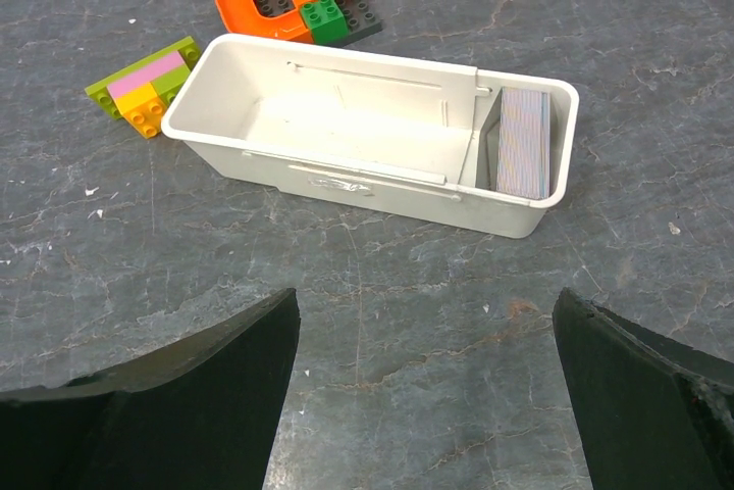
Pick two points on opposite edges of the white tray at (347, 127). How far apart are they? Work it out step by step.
Real span ~ 10.5 cm
Opposite edges: (356, 205), (379, 56)
Span in pixels = sqrt((379 - 356)**2 + (205 - 56)**2) = 151 px
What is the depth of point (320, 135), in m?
0.357
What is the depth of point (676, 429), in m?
0.075
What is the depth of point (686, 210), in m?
0.312
